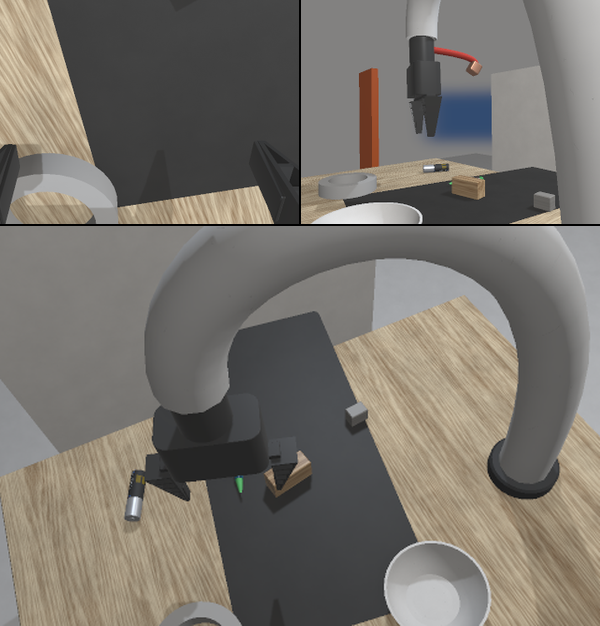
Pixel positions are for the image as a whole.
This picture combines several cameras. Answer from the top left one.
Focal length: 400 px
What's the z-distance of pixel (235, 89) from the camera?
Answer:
about 29.8 cm
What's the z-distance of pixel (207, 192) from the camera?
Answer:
about 35.5 cm
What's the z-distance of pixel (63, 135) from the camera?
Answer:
about 30.5 cm
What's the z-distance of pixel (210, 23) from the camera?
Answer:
about 26.7 cm
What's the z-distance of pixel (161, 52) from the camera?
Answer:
about 27.5 cm
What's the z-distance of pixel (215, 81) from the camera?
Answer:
about 29.2 cm
